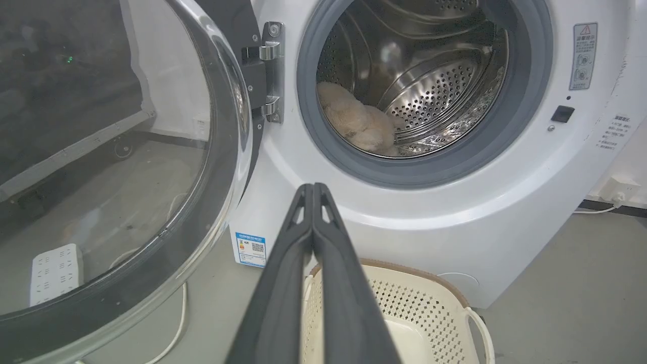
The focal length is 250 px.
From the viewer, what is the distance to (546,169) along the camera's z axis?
36.1 cm

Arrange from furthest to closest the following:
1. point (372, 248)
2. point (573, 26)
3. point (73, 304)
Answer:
point (372, 248) → point (573, 26) → point (73, 304)

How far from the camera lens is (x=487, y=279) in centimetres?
49.7

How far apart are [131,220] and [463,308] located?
529mm

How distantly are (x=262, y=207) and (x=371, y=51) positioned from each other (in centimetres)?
50.1

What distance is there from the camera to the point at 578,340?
0.530 metres

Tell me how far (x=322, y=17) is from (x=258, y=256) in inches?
19.53

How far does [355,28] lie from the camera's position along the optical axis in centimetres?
62.4

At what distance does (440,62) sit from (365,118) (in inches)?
11.65

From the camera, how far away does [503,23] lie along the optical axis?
1.039 ft

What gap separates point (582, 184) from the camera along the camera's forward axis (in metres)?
0.352

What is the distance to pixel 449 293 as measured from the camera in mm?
461

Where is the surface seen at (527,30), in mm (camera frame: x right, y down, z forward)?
(251, -177, 280)

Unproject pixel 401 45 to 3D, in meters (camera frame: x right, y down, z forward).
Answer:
(0.219, -0.349, 0.646)

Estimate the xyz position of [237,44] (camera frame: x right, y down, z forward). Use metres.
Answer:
(-0.090, -0.145, 0.269)

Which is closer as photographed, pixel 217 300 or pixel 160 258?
pixel 160 258

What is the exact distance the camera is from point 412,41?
638 millimetres

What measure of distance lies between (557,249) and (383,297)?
67.5 cm

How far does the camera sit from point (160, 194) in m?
0.280

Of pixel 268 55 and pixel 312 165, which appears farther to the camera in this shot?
pixel 312 165

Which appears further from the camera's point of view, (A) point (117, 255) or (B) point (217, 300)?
(B) point (217, 300)

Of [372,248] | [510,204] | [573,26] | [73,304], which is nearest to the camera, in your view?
[73,304]

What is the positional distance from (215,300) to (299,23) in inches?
23.08
